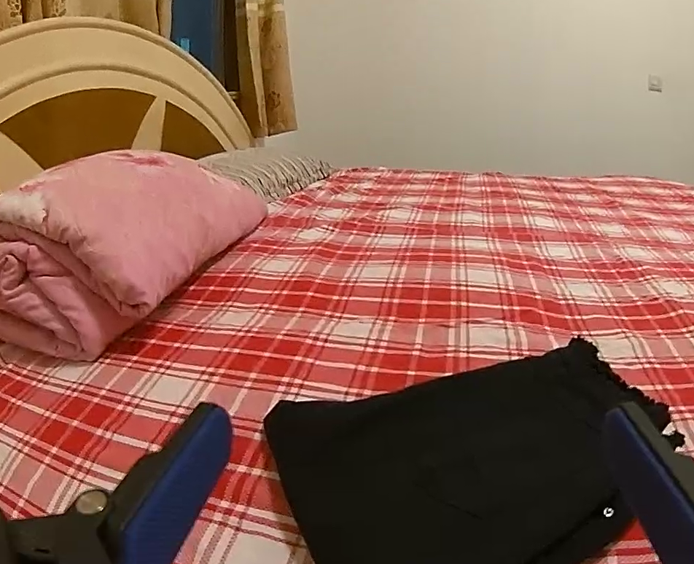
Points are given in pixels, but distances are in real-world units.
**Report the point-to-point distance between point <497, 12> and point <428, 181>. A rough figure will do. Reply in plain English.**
1.2 m

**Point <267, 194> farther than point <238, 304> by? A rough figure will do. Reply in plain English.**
0.5 m more distance.

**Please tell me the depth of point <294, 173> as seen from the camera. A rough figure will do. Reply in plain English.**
It's about 1.2 m away.

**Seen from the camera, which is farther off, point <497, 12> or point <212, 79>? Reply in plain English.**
Farther: point <497, 12>

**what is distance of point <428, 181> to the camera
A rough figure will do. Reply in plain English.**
1.3 m from the camera.

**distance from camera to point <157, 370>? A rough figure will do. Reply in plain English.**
Its depth is about 0.5 m.

